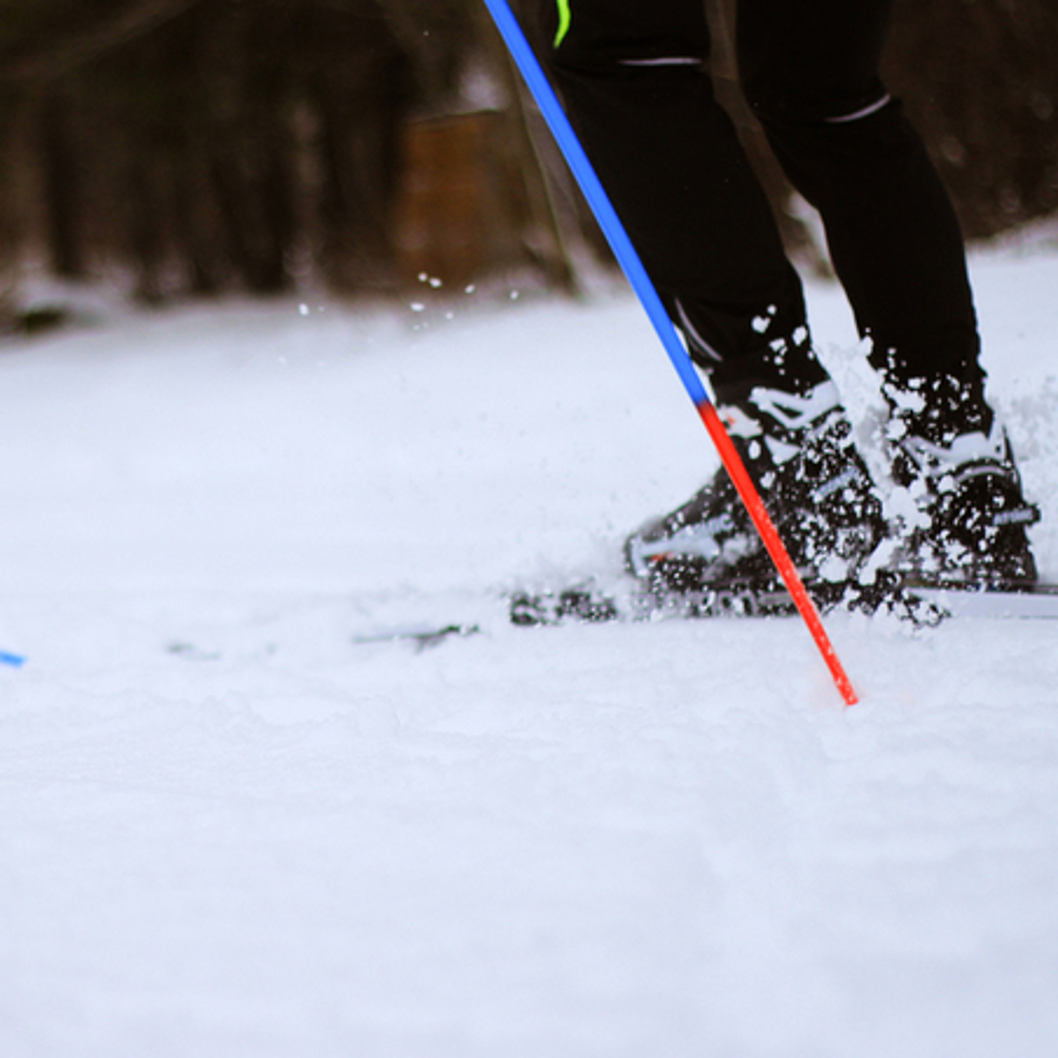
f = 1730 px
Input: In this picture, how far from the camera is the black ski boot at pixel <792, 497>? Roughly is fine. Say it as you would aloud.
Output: six feet
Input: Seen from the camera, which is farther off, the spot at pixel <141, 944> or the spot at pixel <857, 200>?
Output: the spot at pixel <857, 200>
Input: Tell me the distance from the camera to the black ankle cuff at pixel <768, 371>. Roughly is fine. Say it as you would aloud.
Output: six feet
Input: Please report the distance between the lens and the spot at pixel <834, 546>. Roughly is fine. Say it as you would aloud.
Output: six feet
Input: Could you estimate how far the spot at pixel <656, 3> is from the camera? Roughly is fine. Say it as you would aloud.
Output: six feet
